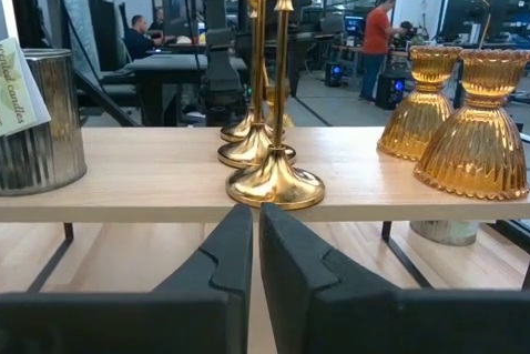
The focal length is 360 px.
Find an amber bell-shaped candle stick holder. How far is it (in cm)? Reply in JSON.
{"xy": [472, 161], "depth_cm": 23.7}
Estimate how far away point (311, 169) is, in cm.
28.8
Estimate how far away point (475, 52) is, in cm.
22.9
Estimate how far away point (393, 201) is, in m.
0.233
